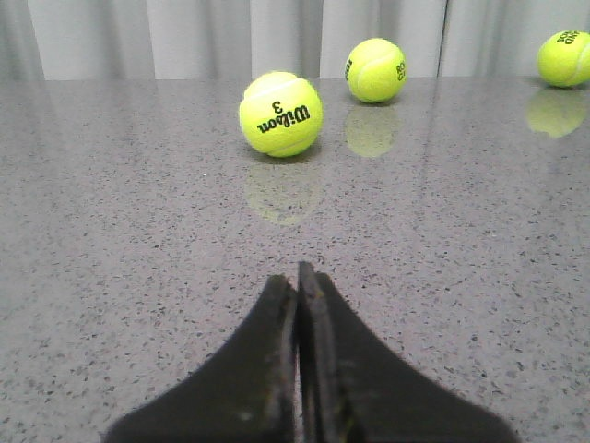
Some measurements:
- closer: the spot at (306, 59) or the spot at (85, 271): The spot at (85, 271).
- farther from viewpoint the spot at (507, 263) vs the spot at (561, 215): The spot at (561, 215).
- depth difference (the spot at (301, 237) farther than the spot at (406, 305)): 0.05 metres.
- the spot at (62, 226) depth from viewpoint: 0.29 metres.
